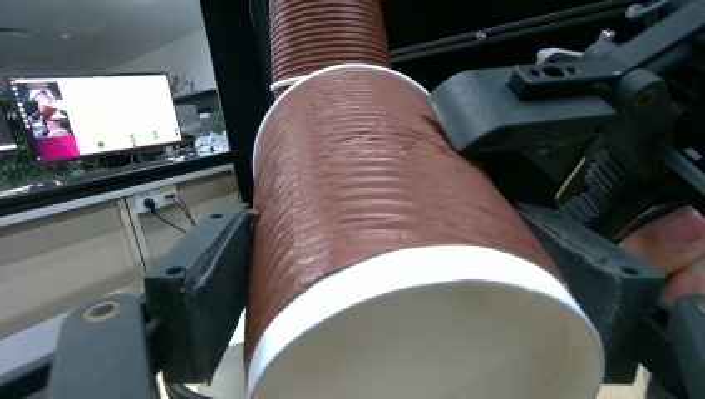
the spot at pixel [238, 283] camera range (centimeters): 9
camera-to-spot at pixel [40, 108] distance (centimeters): 148
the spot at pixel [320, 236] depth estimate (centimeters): 7
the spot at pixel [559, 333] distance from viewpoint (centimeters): 7
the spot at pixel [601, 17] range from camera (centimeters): 82
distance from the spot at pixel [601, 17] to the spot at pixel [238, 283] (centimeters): 105
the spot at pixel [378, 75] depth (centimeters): 15
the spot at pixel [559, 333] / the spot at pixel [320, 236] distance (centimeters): 5
